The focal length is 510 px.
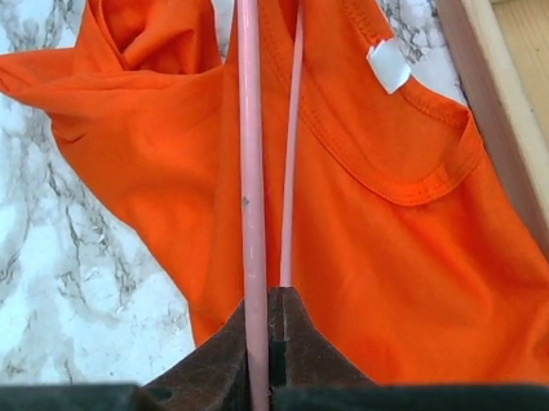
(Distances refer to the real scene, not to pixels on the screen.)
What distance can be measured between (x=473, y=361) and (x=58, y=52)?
13.75 inches

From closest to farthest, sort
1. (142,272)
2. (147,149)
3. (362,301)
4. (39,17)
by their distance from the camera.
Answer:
(362,301) → (147,149) → (142,272) → (39,17)

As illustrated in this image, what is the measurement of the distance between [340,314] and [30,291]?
22.9 centimetres

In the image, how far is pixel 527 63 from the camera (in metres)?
0.35

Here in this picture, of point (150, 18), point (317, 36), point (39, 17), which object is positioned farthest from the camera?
point (39, 17)

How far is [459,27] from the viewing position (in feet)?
1.10

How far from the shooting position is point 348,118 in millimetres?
265

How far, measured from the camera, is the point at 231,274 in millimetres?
263

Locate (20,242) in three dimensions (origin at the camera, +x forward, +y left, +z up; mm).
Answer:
(380, 188, -27)

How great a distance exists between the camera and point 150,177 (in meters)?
0.33

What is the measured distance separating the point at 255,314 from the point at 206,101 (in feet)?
0.78

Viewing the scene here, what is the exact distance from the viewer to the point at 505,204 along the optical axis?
273 mm

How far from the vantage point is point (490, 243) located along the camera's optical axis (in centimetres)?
27.7

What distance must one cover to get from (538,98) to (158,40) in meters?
0.26

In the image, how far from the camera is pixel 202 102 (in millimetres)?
330

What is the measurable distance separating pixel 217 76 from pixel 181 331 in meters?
0.17

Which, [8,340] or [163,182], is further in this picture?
[8,340]

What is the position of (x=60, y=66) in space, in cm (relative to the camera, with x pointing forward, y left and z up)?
(37.3, 15.3, 9.9)

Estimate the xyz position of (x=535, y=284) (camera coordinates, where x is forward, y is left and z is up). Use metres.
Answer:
(0.269, -0.143, -0.043)

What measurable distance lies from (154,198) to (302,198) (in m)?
0.11

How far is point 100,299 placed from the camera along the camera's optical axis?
1.163ft

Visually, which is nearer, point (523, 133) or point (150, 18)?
point (523, 133)

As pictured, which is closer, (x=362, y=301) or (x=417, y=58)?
(x=362, y=301)
